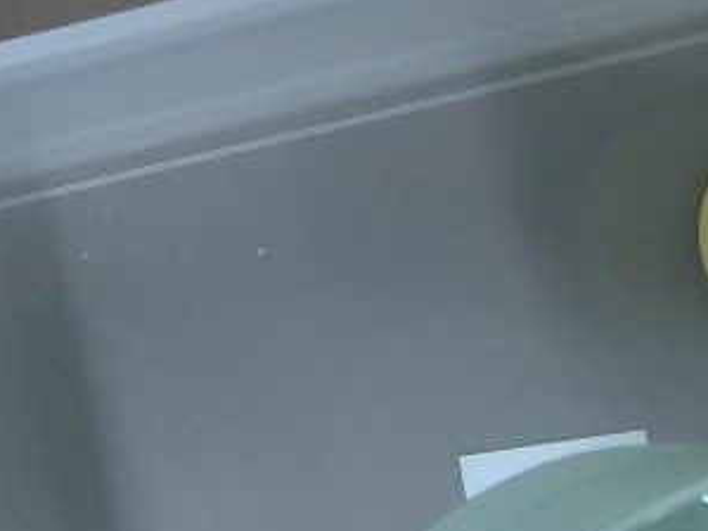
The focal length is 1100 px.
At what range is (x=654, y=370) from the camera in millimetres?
281

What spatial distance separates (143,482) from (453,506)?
7.9 cm

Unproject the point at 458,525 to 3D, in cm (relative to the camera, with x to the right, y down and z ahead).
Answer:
(1.7, 4.3, 18.6)

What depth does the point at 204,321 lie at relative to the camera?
0.282 meters

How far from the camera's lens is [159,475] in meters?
0.284

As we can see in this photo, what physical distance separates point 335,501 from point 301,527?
0.036ft

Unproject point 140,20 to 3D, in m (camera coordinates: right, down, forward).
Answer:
(-0.035, -0.040, 0.177)

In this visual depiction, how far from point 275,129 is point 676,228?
101 mm

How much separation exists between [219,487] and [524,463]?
0.077 meters

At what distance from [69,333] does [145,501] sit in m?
0.048

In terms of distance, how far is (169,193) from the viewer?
11.06 inches

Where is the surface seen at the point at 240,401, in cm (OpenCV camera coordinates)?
(-2.9, 3.5, 28.3)

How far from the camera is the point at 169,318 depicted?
28.2cm

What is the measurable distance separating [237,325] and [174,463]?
0.039 meters

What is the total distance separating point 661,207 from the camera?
0.918 feet

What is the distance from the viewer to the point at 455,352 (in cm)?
28.2

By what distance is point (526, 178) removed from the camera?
28.0 centimetres

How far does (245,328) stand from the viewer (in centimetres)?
28.2
